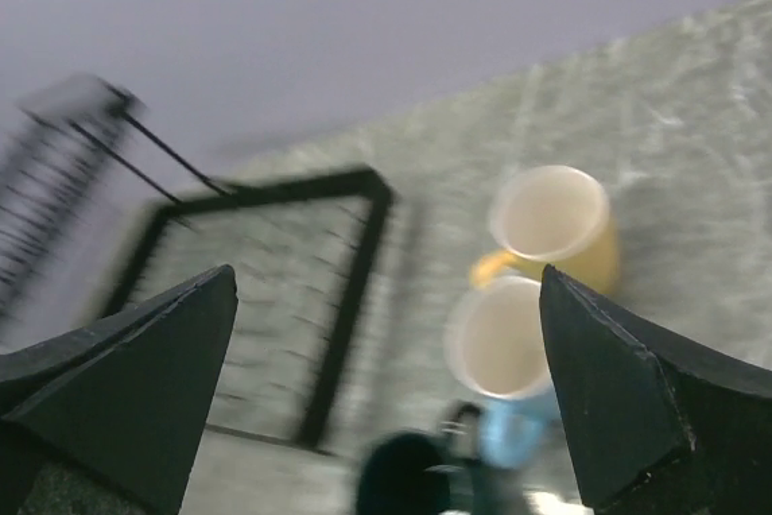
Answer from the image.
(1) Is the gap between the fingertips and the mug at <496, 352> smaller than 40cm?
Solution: Yes.
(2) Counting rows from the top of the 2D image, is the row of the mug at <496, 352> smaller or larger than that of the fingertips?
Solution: Larger.
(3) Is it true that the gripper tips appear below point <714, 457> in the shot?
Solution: No.
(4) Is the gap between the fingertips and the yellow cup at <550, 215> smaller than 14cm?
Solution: No.
